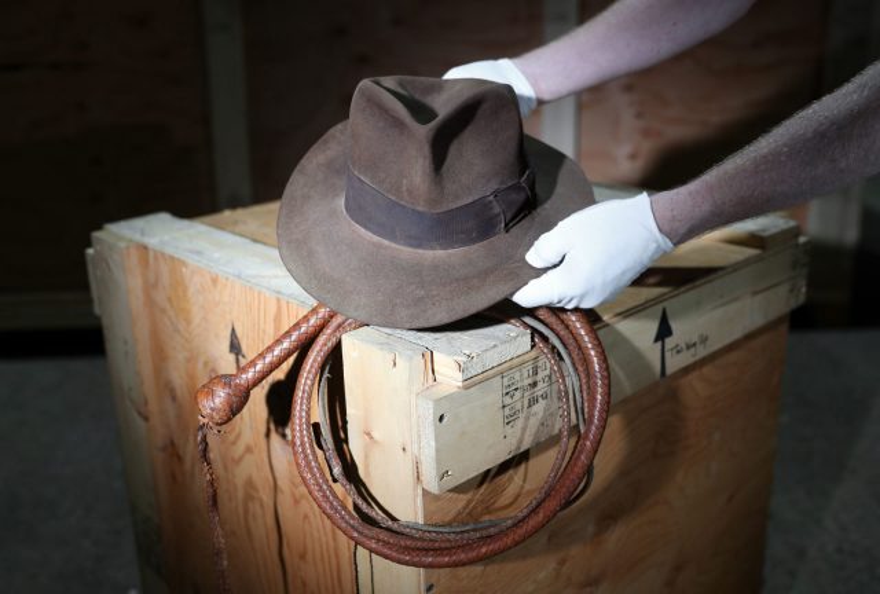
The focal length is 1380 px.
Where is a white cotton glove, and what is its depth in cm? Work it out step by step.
Pixel: (594, 255)
Opposite edges: (513, 300), (653, 219)
Span in pixels = √((653 − 513)² + (300 − 219)²) = 162 px
True span ≈ 15.8 cm
Depth = focal length × true span ÷ span in pixels = 1380 × 15.8 ÷ 162 = 134.6 cm
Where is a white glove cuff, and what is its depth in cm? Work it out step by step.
Pixel: (652, 224)
Opposite edges: (638, 195), (666, 252)
Span in pixels = √((666 − 638)² + (252 − 195)²) = 64 px
True span ≈ 6.2 cm
Depth = focal length × true span ÷ span in pixels = 1380 × 6.2 ÷ 64 = 133.7 cm
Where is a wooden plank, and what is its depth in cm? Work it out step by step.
Pixel: (631, 365)
Opposite edges: (420, 455), (805, 268)
Span in pixels = √((805 − 420)² + (455 − 268)²) = 428 px
True span ≈ 45.0 cm
Depth = focal length × true span ÷ span in pixels = 1380 × 45.0 ÷ 428 = 145.1 cm
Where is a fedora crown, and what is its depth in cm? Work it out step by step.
Pixel: (435, 139)
Opposite edges: (349, 134), (521, 146)
Span in pixels = √((521 − 349)² + (146 − 134)²) = 172 px
True span ≈ 16.4 cm
Depth = focal length × true span ÷ span in pixels = 1380 × 16.4 ÷ 172 = 131.6 cm
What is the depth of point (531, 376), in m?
1.334
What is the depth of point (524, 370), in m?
1.327
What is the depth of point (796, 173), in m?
1.345
